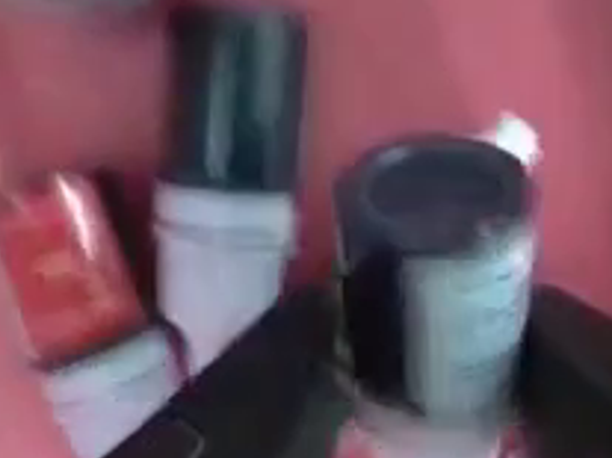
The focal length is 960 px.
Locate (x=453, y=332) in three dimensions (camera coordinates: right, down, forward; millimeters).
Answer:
(14, 10, 90)

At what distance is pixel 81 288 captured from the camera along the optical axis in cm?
12.1

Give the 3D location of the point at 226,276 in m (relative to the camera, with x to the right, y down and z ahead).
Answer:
(-0.010, 0.006, 0.120)

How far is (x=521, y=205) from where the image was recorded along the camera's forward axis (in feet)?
0.29

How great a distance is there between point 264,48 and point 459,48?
1.20 inches

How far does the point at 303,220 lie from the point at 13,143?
43 millimetres

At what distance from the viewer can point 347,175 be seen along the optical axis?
94 mm

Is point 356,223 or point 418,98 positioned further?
point 418,98

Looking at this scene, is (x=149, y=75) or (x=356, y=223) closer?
(x=356, y=223)

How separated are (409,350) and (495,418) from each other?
0.01 meters

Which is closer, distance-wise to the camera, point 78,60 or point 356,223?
point 356,223

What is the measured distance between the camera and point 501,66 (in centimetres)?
13.2

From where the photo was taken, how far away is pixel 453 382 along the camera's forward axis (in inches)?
3.69

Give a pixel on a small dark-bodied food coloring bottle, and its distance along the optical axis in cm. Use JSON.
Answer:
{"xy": [433, 264], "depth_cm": 8.6}

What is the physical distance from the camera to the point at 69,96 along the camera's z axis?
0.450 feet

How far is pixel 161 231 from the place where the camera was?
0.12 m

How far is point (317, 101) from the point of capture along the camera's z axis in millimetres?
135
